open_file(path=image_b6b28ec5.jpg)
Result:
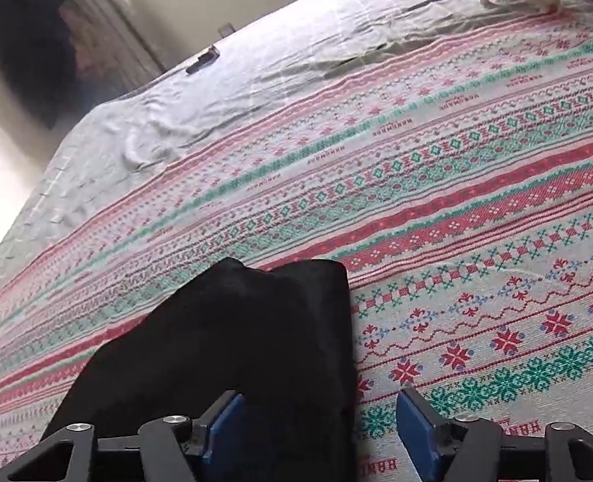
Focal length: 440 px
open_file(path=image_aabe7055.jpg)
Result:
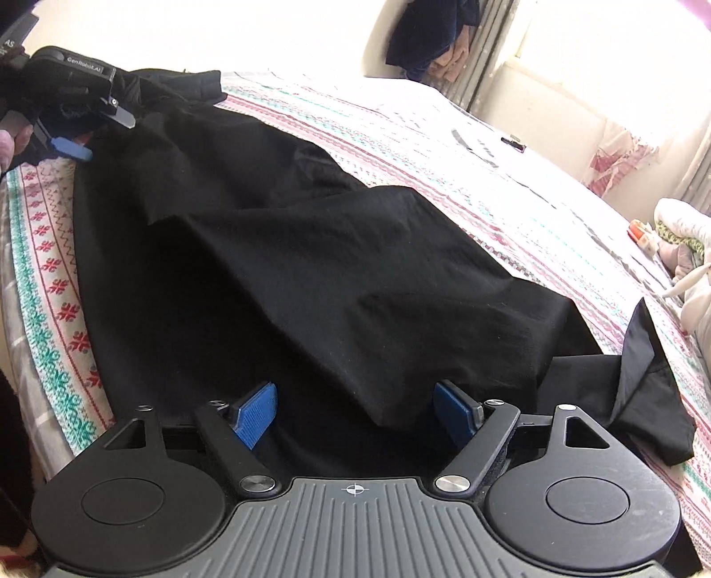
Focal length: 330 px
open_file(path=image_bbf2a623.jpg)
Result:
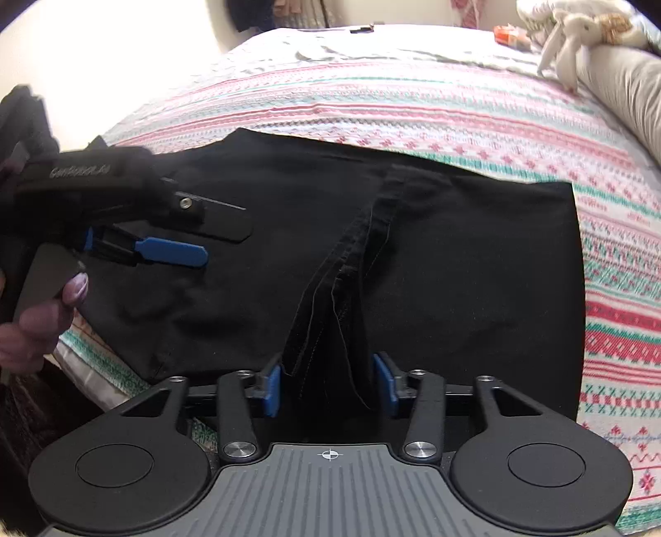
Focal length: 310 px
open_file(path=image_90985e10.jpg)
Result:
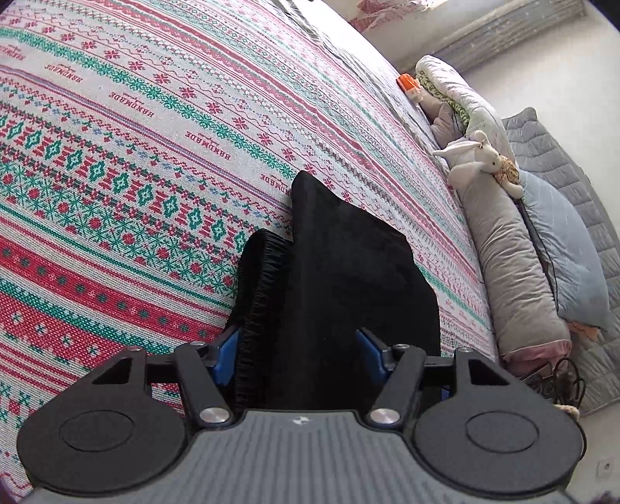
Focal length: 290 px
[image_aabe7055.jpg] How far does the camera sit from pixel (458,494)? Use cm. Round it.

About 5 cm

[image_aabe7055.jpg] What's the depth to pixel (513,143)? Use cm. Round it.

About 109 cm

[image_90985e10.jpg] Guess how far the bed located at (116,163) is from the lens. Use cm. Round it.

About 15 cm

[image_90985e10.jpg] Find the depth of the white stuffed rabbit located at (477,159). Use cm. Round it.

About 74 cm

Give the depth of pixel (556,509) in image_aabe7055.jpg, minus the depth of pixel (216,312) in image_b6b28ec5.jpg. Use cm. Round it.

-24 cm

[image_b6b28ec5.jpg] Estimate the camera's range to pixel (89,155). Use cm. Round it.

About 112 cm

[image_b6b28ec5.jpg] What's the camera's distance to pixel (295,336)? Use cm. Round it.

About 24 cm

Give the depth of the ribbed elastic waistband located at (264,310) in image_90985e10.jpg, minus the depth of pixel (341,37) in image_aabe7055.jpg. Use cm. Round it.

-132 cm

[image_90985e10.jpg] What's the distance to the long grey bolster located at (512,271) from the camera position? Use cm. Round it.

About 61 cm

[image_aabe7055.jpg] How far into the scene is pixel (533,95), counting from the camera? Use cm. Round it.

About 174 cm

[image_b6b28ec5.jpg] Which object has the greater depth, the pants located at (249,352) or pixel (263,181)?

Pixel (263,181)

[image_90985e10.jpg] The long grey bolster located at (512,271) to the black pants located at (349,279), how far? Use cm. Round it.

About 64 cm

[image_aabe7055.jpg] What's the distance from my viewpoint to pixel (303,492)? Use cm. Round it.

About 5 cm

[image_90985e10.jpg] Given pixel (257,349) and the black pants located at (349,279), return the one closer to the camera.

Pixel (257,349)

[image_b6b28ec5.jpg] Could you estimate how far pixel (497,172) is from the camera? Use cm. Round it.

About 28 cm

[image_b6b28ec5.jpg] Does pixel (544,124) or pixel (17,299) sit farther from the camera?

Pixel (17,299)

